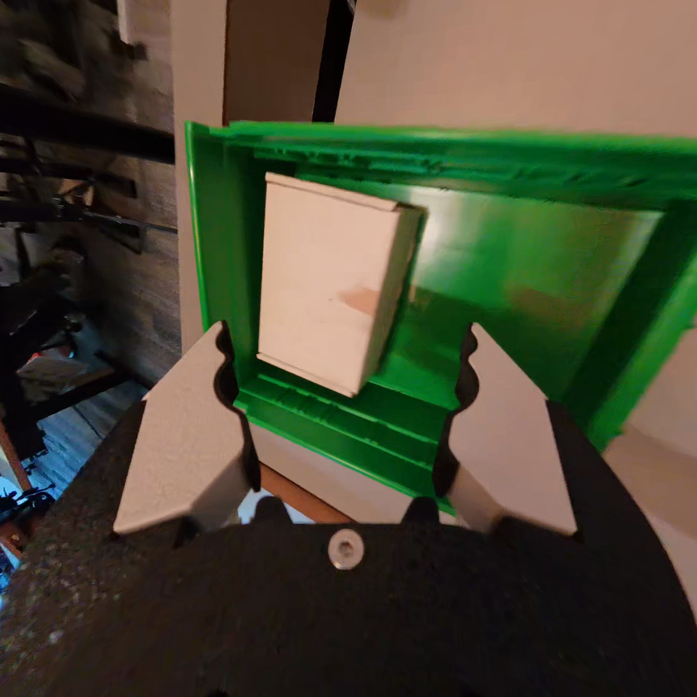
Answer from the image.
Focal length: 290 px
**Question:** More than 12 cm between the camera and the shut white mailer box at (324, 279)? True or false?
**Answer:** True.

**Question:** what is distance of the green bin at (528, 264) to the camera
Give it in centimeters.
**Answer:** 21.4 cm.

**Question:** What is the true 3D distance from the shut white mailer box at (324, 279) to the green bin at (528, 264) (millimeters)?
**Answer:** 150 mm.

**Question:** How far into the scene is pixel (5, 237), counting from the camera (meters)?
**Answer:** 1.958 m.

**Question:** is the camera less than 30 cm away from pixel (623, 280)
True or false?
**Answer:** True.

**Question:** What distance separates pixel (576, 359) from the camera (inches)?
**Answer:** 8.7 in.

